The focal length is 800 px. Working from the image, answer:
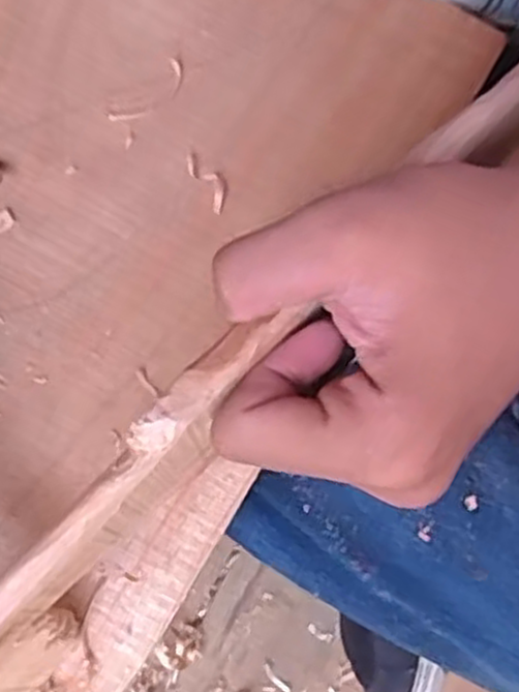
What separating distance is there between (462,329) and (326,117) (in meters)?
0.156

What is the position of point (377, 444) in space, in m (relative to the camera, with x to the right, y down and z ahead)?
(0.028, 0.025, 0.200)

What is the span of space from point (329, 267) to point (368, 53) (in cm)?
16.3

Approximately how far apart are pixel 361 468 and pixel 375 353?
29mm

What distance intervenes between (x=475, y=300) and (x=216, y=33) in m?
0.181

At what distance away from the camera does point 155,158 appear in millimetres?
323

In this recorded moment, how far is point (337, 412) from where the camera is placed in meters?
0.203

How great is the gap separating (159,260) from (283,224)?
5.07 inches

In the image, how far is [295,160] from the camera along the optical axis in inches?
12.93

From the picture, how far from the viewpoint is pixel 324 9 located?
331 mm

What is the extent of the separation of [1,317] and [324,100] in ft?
0.506

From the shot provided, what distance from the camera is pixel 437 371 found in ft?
0.661

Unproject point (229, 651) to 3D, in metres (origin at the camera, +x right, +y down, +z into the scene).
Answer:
(-0.020, 0.190, 0.483)

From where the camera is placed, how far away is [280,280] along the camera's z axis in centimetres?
20.4

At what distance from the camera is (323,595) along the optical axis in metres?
0.347

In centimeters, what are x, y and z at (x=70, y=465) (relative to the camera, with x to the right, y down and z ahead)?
(-7.8, 5.0, 31.7)

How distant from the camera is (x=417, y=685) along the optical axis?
0.408 meters

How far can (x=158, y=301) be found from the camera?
32.3 cm
